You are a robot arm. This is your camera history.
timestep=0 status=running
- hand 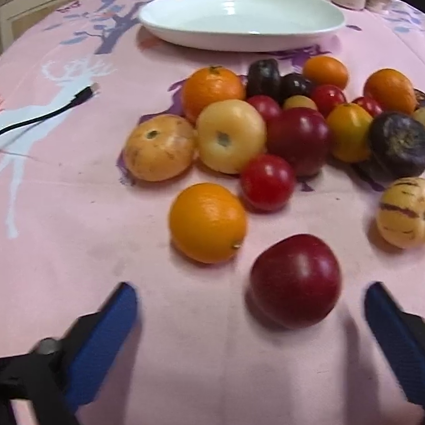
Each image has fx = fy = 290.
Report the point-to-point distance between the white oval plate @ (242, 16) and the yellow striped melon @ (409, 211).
0.355 m.
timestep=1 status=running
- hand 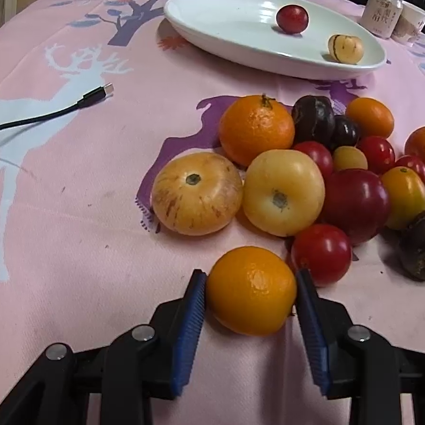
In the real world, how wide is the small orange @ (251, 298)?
0.036 m.
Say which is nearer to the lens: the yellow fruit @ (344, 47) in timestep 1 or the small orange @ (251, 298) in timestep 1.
The small orange.
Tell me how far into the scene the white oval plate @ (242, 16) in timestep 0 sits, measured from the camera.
0.345 m.
